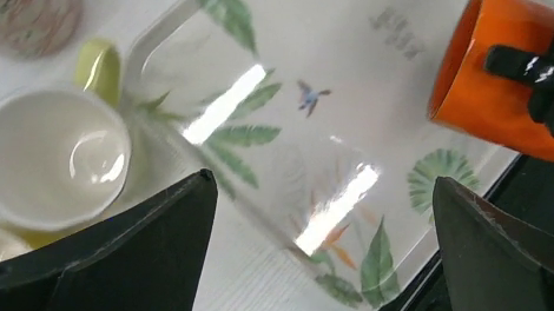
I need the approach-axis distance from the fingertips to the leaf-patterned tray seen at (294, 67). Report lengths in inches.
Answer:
9in
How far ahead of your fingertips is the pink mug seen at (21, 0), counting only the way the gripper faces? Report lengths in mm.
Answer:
154mm
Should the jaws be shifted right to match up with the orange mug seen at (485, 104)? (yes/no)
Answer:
Yes
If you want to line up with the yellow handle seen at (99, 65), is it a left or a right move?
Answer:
Left
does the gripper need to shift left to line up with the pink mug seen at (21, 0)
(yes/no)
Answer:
Yes
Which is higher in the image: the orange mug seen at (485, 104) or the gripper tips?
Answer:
The orange mug seen at (485, 104)
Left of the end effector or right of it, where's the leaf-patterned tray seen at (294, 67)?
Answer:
Left
